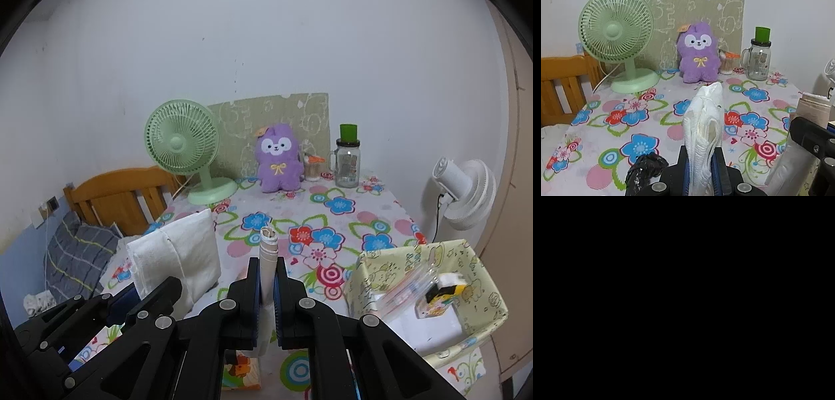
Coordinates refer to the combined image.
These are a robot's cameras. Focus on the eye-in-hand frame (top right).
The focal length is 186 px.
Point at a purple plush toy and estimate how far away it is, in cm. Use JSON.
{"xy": [697, 57], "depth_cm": 59.2}
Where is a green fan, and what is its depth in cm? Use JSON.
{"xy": [617, 34], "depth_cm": 42.3}
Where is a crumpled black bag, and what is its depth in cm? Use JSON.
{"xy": [644, 172], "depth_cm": 27.1}
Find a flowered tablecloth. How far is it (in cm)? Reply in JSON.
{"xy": [637, 121], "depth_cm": 43.6}
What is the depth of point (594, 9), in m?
0.381
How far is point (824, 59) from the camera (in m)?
0.771
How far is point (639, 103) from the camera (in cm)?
51.2
